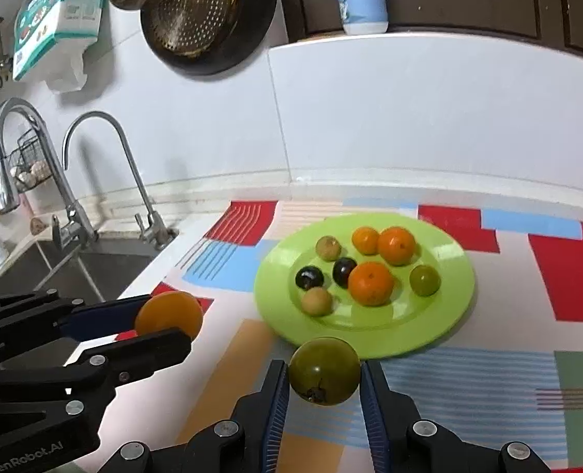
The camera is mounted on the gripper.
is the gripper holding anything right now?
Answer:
yes, it's holding a round greenish fruit between its black fingers.
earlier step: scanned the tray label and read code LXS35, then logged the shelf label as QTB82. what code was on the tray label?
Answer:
the tray label code was LXS35.
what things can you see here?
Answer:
fruit, green plate, patchwork cloth, sink, taps, hanging pan, black gripper
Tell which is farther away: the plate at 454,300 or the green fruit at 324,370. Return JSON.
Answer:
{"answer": "plate"}
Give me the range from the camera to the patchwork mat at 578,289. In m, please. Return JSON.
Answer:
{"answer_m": 0.233}
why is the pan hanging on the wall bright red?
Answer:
the hanging pan isn't red, it's dark, close to black.
